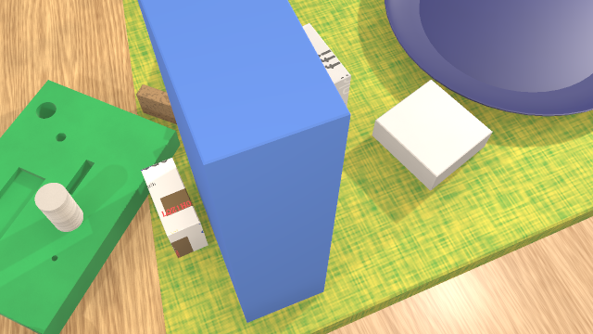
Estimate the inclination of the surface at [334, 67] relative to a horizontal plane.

0°

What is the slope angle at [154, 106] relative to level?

90°

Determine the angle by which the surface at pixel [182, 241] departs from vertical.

0°

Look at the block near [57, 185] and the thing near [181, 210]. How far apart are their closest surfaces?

0.5 centimeters

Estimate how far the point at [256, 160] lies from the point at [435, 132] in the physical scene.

29.5 centimeters

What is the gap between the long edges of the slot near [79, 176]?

0.8 centimeters

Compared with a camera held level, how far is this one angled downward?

61°

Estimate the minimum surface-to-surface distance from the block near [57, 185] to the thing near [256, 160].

3.5 centimeters

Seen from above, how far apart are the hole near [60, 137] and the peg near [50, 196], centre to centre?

8.0 centimeters

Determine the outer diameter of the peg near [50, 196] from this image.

2.3 centimeters

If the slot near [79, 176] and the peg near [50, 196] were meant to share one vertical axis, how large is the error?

3.8 centimeters

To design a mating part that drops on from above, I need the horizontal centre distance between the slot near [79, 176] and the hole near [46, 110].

7.9 centimeters

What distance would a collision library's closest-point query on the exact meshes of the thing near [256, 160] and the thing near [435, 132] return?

10.0 centimeters

